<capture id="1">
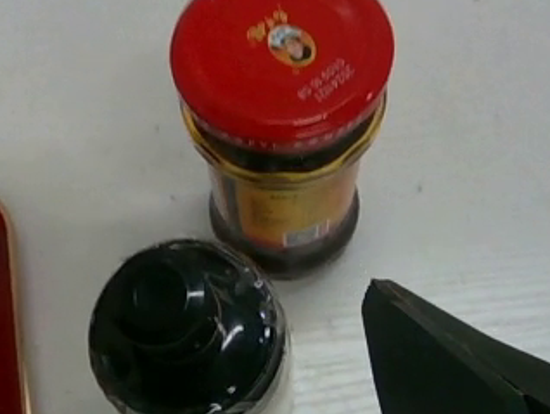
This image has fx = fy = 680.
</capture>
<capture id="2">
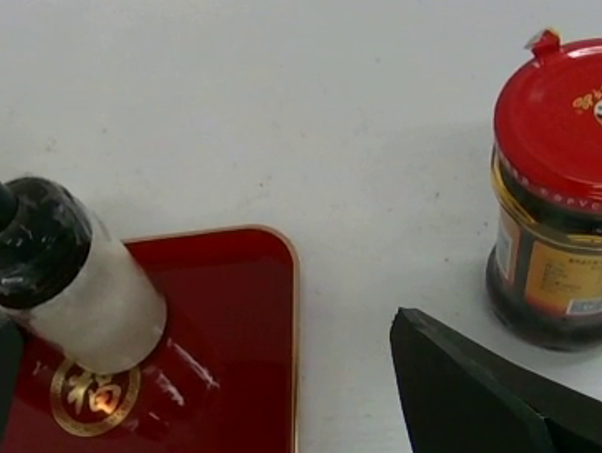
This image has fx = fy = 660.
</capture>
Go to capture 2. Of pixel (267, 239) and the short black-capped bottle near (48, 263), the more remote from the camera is pixel (267, 239).
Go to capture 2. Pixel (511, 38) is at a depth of 42 cm.
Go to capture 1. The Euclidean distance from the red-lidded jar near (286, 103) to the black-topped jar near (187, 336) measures 7 cm.
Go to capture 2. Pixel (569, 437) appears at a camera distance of 8 cm.
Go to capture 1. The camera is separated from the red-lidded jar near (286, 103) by 19 cm.
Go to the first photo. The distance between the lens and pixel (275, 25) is 20 cm.
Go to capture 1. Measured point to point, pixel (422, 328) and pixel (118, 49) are 29 cm apart.
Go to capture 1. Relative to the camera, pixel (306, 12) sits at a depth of 21 cm.
